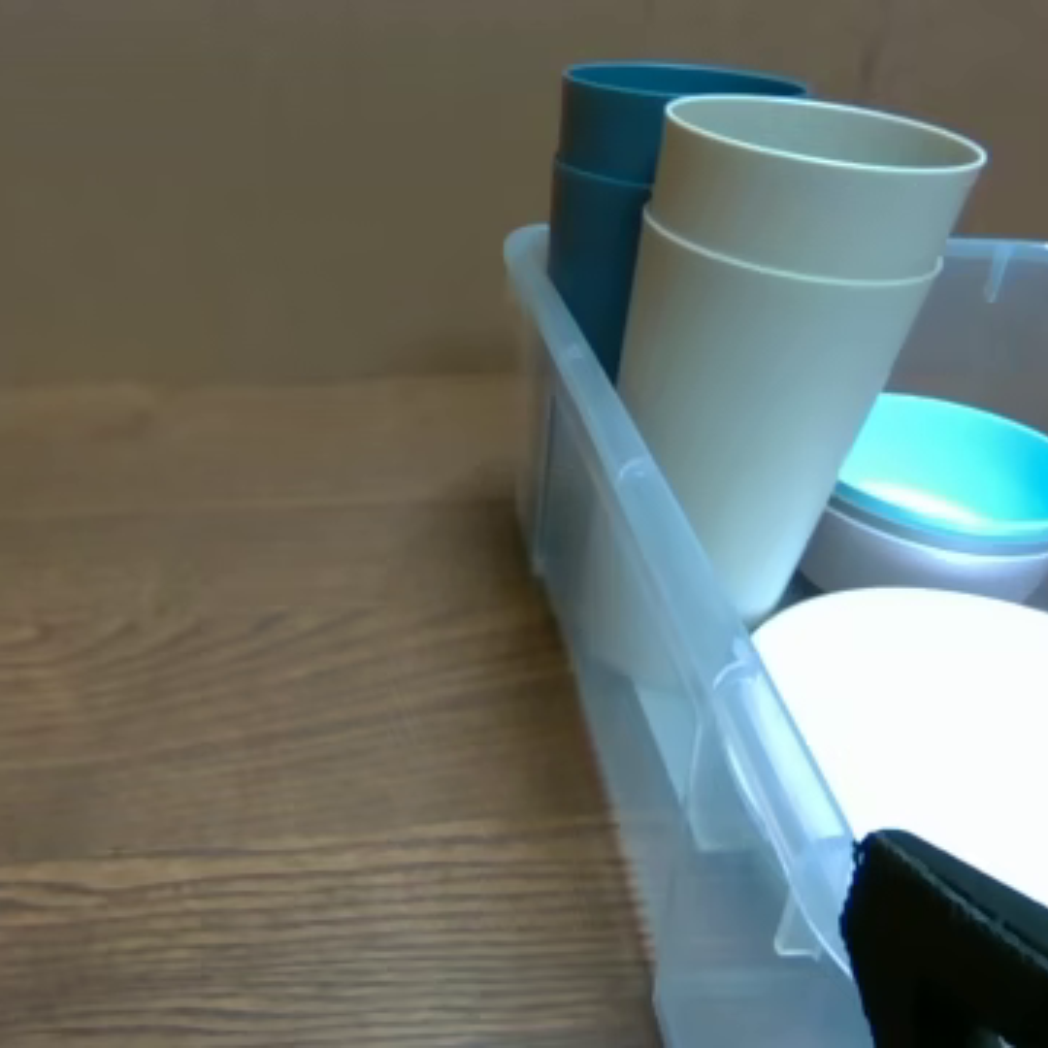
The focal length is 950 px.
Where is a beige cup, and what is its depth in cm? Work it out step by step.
Position in the image: (816, 187)
Edge pixels: (662, 161), (960, 213)
Apparent span = sqrt((960 - 662)^2 + (213 - 161)^2) = 303 px
True span: about 8.2 cm
Distance = focal length * true span / apparent span = 950 * 8.2 / 303 = 25.7 cm
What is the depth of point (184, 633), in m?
0.39
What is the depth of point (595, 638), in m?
0.34
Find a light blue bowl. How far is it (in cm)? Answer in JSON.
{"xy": [965, 478], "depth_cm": 42.3}
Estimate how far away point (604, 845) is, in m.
0.31
